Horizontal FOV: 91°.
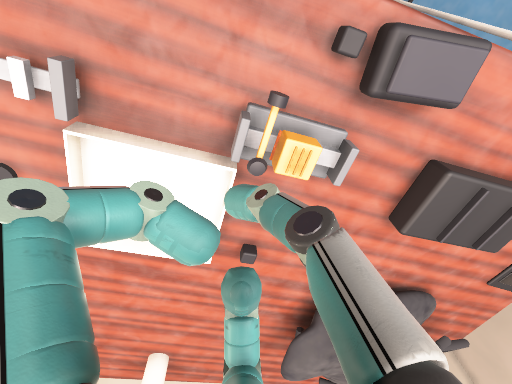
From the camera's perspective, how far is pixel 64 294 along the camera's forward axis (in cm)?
5.2

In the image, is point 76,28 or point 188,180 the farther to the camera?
point 188,180

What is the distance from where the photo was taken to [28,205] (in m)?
0.061

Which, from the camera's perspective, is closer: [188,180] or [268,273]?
[188,180]

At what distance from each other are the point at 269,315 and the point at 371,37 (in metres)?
0.601

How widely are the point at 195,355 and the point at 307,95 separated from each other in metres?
0.742

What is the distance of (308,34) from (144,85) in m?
0.214

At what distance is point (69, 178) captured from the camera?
1.150 ft

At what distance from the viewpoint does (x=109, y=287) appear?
53.1 centimetres

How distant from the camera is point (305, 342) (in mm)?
543

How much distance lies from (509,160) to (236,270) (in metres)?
0.540

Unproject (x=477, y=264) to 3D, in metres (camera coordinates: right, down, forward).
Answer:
(0.501, 0.164, 0.570)

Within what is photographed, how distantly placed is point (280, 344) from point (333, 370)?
0.175 metres

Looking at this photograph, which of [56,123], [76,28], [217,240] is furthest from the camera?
[56,123]

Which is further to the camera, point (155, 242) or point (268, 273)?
point (268, 273)

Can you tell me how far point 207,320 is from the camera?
0.622m

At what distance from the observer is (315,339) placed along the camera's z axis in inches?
21.27

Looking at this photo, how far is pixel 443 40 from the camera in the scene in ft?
0.920

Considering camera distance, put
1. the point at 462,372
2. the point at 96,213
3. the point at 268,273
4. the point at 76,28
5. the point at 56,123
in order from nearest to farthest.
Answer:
1. the point at 96,213
2. the point at 76,28
3. the point at 56,123
4. the point at 268,273
5. the point at 462,372

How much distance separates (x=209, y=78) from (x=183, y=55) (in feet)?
0.128

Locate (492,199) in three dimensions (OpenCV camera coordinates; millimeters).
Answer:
(376, 12, 400)

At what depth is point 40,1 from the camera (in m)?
0.270

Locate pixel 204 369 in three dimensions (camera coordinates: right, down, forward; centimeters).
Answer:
(-15.6, 53.9, 76.5)
